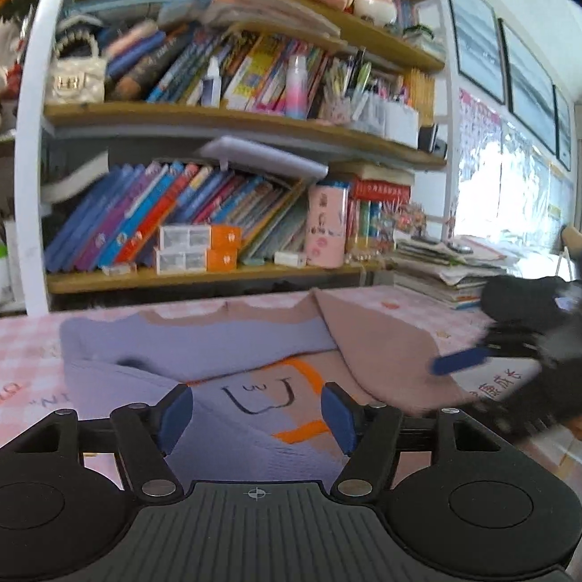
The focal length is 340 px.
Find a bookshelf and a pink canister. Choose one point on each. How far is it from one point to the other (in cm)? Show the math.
Bookshelf: pixel (119, 118), depth ≈ 46.5 cm
Pink canister: pixel (325, 237), depth ≈ 63.3 cm
Gap across the image ≈ 40.9 cm
Depth gap = 63.3 - 46.5 = 16.8 cm
Distance = √(gap across the image² + depth gap²) = √(40.9² + 16.8²) = 44.2 cm
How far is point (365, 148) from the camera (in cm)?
67.7
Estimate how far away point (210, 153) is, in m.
0.534
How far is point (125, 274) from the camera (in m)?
0.533
